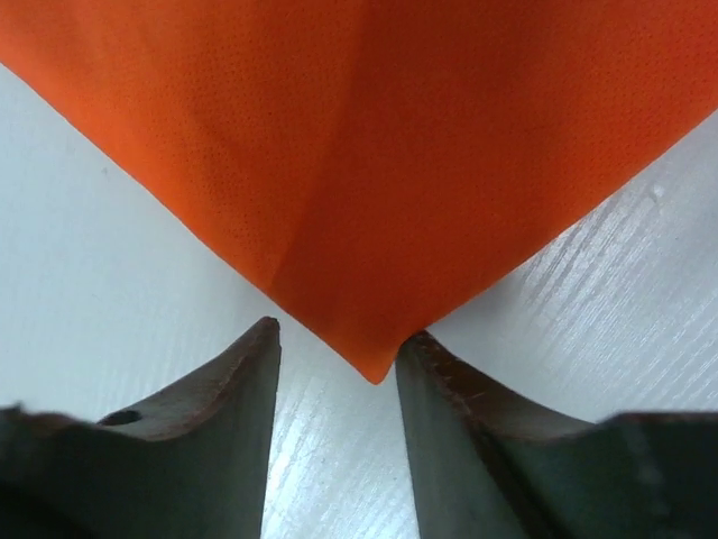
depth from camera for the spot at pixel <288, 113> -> 12.6 centimetres
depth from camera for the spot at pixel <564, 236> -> 13.4 centimetres
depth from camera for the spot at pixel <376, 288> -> 14.2 centimetres
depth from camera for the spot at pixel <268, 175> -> 13.3 centimetres
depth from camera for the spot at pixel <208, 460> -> 6.4 centimetres
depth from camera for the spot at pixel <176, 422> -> 7.0 centimetres
